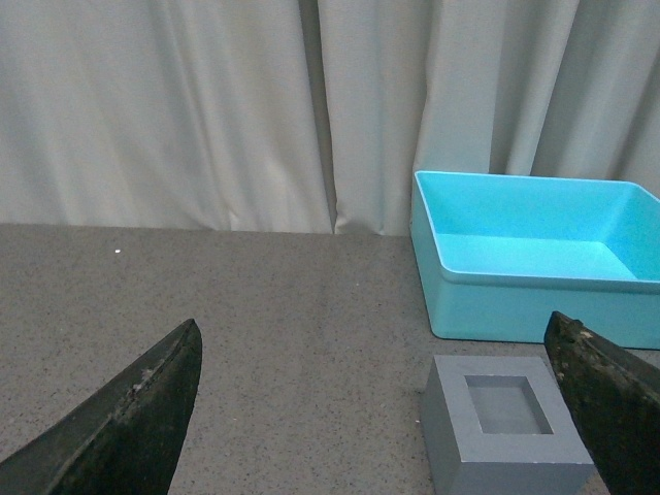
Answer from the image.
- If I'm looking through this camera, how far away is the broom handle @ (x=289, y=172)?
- There isn't a broom handle in this view.
- What's the z-distance of the point at (x=562, y=155) from the camera?
- 59.8 cm
- Where in the image do you see any box, and how far from the camera (in cm)?
- (x=536, y=259), 59.9 cm
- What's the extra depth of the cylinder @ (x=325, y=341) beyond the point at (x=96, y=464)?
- This photo doesn't show any cylinder.
- At which pixel can you see the square-recess cube, and how far away, in cm?
- (x=505, y=434), 28.3 cm
